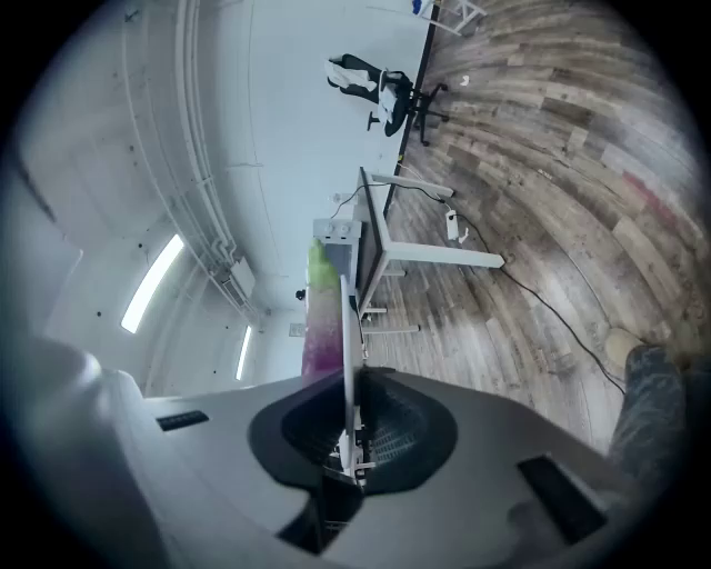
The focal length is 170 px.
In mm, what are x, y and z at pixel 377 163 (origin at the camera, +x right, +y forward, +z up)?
(291, 2110, 1672)

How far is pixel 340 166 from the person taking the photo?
2.12 m

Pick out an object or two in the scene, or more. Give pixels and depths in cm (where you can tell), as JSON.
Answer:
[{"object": "eggplant", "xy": [321, 323], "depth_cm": 12.2}, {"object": "plate", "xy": [347, 332]}]

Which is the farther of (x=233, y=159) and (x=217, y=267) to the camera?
(x=217, y=267)

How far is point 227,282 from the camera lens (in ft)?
9.05

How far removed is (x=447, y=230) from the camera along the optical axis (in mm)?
1243

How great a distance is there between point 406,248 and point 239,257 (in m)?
3.60

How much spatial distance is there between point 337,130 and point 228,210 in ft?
7.45

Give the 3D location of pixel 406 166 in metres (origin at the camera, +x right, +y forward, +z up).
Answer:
(0.651, 1.926, 1.520)

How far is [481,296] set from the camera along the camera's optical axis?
0.91 meters

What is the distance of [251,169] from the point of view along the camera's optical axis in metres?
1.99

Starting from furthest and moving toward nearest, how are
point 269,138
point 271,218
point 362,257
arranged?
point 271,218
point 269,138
point 362,257

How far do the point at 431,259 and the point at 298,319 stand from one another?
16.683 feet

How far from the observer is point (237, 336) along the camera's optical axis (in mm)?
3497

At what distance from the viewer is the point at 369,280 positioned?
2.398 feet

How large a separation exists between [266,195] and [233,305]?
235.7cm

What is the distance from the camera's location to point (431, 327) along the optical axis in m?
1.44

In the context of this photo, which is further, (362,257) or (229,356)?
(229,356)
